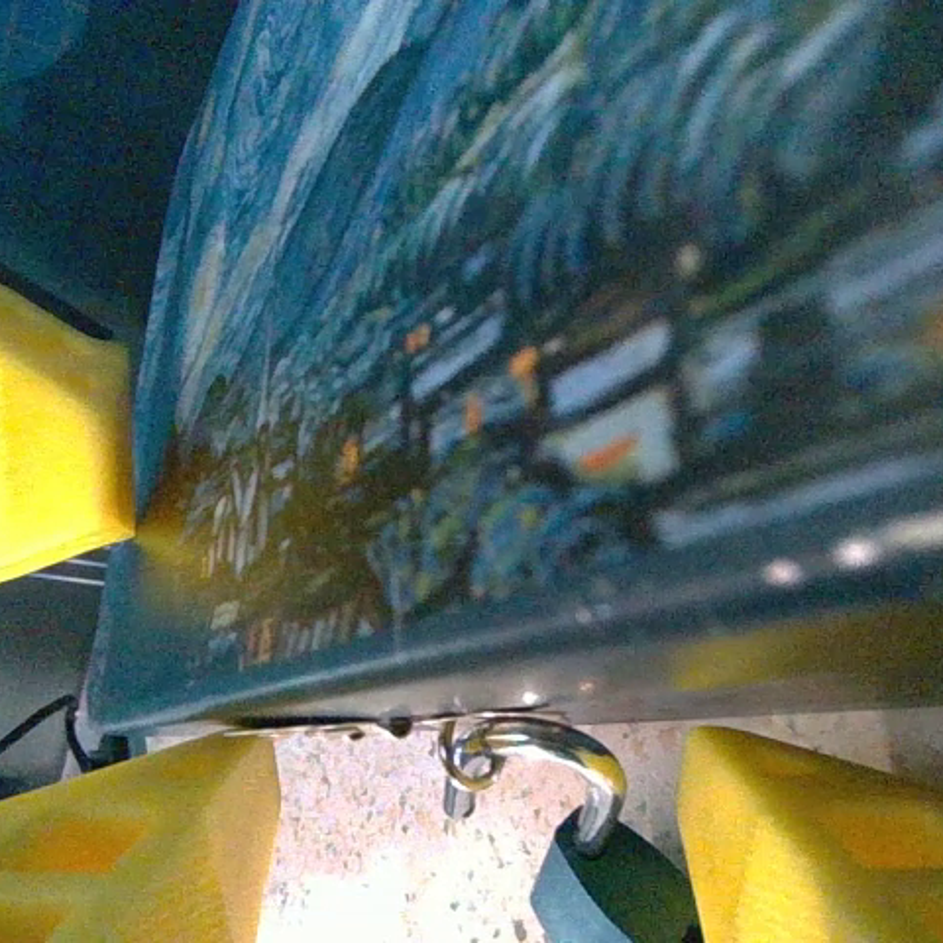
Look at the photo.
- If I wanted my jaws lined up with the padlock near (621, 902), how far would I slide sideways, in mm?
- 18 millimeters right.
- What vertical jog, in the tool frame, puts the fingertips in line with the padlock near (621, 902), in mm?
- 18 millimeters down.
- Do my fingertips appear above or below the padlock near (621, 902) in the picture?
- Above.
